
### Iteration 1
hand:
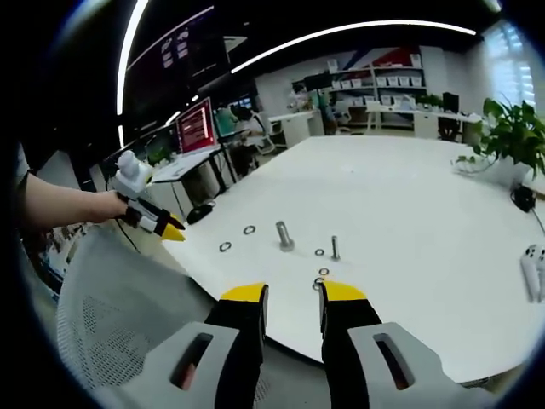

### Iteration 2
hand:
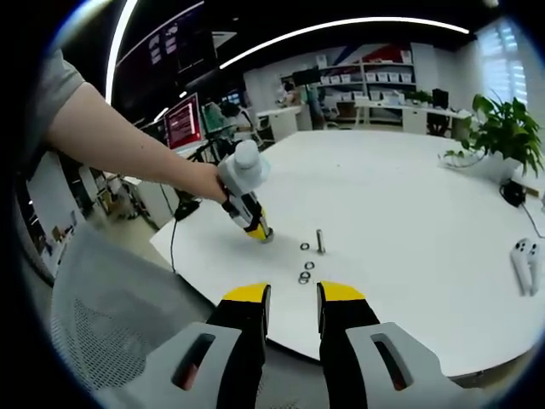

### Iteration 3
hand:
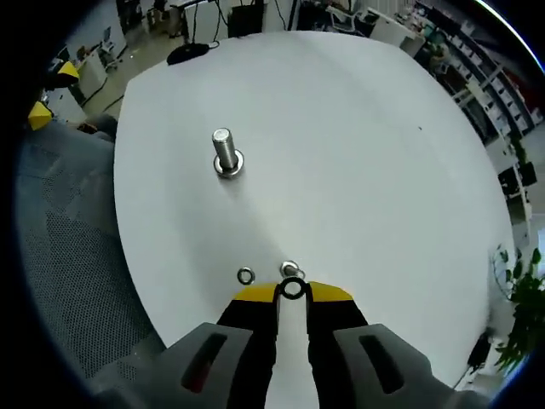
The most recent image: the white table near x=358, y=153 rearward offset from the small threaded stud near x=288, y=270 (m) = 0.06
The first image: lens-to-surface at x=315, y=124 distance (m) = 3.56
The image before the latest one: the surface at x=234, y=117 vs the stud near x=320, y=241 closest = stud near x=320, y=241
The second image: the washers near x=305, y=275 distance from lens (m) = 0.30
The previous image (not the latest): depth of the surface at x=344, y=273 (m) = 0.28
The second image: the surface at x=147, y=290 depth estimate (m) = 0.31
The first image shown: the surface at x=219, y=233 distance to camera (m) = 0.50
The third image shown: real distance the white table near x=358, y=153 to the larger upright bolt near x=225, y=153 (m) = 0.18
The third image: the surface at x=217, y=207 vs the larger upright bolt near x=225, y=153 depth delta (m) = 0.03
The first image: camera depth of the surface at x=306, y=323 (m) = 0.23
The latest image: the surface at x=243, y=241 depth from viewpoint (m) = 0.19
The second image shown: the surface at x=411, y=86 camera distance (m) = 2.94
